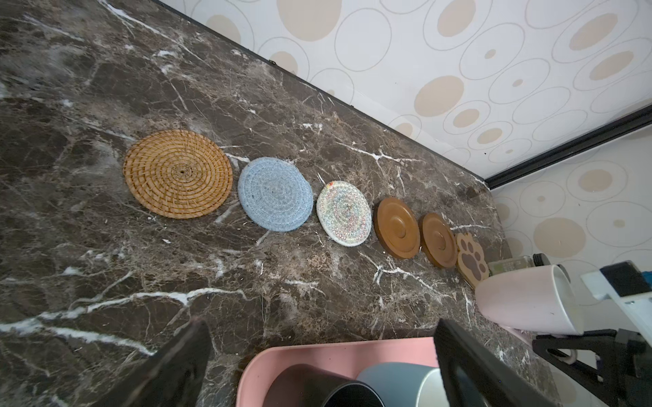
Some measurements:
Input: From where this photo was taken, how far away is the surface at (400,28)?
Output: 408 mm
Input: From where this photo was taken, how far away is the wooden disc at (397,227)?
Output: 421 mm
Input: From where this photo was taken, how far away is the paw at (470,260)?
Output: 511 mm
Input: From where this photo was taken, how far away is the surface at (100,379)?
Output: 180 mm
